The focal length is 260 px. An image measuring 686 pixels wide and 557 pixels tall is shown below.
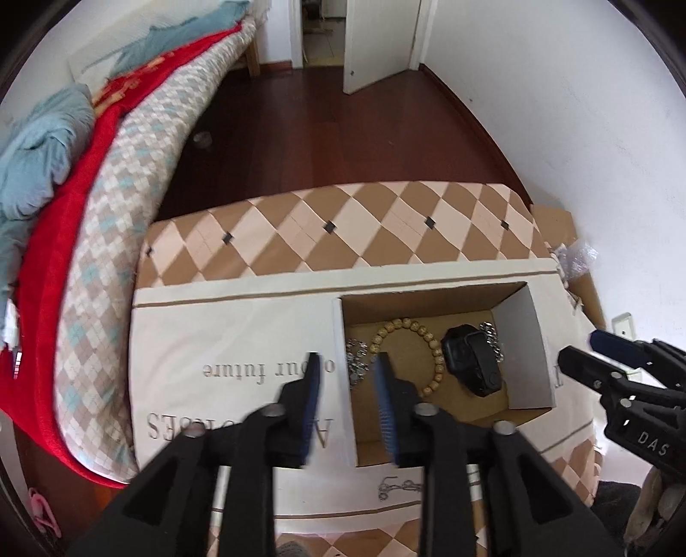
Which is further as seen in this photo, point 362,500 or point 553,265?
point 553,265

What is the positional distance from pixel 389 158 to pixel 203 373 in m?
1.027

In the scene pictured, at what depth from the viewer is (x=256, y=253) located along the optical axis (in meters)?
0.276

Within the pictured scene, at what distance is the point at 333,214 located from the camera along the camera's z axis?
0.978 ft

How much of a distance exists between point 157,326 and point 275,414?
251 millimetres

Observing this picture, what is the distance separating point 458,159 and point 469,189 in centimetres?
88.0

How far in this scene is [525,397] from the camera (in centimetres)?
19.6

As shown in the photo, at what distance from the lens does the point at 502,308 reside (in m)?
0.239

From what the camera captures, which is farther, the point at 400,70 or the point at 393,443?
the point at 400,70

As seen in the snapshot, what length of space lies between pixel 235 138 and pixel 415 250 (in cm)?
116.1

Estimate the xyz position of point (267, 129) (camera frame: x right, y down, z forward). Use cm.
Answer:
(-36.4, -76.2, 103.8)

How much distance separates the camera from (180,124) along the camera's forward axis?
0.430m

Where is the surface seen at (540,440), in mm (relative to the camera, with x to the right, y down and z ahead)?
(226, 174, 204)

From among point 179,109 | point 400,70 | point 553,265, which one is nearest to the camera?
point 553,265

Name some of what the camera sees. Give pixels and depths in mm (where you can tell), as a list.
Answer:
- bed (107, 180)
- black watch (472, 360): 199 mm
- wooden bead bracelet (412, 351)
- open cardboard box (521, 351): 208 mm

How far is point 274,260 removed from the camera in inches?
10.76

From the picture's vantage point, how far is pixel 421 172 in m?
0.949

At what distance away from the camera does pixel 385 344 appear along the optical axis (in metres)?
0.244
